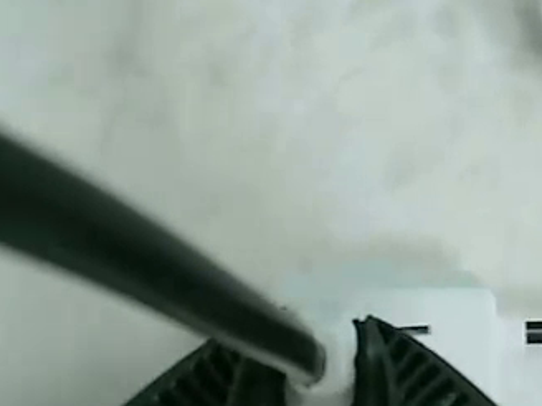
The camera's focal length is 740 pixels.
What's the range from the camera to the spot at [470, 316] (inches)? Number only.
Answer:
6.4
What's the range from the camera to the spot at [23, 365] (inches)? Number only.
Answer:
7.0
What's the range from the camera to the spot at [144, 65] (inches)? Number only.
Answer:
7.9
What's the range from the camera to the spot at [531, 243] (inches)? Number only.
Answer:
7.1
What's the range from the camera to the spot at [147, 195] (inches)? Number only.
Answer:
7.5
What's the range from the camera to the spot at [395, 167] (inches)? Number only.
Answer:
7.4
